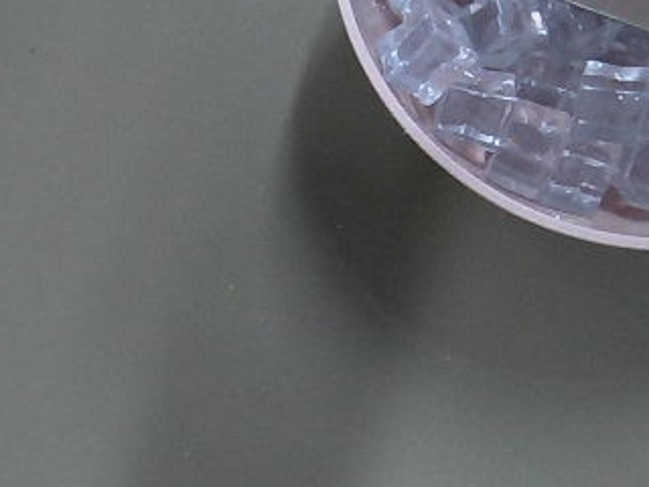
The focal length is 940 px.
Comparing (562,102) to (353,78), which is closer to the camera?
(562,102)

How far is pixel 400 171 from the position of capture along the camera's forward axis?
382 millimetres

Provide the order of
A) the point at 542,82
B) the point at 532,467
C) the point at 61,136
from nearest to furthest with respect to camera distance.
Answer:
the point at 542,82 < the point at 532,467 < the point at 61,136

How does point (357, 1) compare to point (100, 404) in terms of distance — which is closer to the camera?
point (357, 1)

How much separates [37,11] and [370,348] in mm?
199

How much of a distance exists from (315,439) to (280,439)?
0.046ft

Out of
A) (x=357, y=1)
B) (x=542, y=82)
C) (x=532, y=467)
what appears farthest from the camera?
(x=532, y=467)

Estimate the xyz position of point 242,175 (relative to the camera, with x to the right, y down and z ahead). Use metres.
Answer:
(-0.034, -0.028, 0.386)

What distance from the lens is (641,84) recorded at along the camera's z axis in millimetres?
320

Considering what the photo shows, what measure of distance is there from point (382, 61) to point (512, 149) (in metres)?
0.057

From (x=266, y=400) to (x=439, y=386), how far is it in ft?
0.228

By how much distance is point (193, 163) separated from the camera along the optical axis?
0.388 metres

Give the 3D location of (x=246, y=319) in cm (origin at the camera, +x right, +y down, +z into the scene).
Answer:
(-3.2, 3.1, 38.0)

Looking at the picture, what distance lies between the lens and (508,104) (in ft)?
1.073

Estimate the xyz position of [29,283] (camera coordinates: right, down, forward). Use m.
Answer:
(-0.123, 0.017, 0.388)

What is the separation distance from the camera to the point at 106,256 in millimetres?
387

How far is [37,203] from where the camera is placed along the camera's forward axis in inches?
15.40

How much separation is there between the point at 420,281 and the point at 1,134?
18.6 centimetres

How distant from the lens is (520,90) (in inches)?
12.85

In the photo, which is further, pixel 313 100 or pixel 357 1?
pixel 313 100

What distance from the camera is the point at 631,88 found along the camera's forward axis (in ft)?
1.053

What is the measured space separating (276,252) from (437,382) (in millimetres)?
83

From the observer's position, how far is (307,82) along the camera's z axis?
38.8cm
